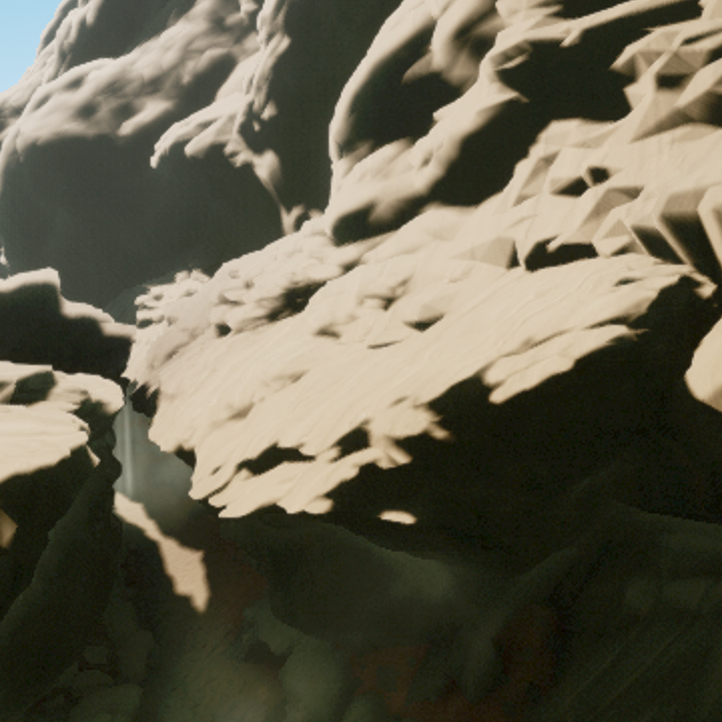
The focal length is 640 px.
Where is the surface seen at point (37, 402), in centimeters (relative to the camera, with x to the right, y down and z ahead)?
(-860, 109, 1617)

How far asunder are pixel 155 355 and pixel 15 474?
30280 mm

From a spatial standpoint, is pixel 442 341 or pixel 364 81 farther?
pixel 364 81

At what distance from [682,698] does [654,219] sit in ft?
27.7

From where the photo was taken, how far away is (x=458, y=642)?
64.1 ft

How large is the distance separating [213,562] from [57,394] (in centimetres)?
2097

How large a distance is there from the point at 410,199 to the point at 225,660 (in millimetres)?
20128

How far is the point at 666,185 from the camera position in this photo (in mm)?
14627

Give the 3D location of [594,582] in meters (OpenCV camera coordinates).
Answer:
(5.97, 5.68, 19.64)

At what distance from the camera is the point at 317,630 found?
22.2 meters

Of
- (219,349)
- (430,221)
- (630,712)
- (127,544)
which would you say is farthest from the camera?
(127,544)

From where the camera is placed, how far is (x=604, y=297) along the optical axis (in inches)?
491

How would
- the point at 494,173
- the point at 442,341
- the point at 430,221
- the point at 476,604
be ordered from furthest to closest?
1. the point at 430,221
2. the point at 494,173
3. the point at 476,604
4. the point at 442,341

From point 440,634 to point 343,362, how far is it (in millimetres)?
8393

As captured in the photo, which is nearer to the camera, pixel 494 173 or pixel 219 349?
pixel 494 173

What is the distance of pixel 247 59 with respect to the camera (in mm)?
59976

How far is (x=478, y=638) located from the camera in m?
19.1

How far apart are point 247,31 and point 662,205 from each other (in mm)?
60467

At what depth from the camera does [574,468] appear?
1353 centimetres

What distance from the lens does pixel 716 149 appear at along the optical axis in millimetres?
14212

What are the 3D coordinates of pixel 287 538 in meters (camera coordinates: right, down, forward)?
(-2.34, 5.15, 20.09)

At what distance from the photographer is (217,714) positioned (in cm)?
2509

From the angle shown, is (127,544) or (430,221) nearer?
(430,221)
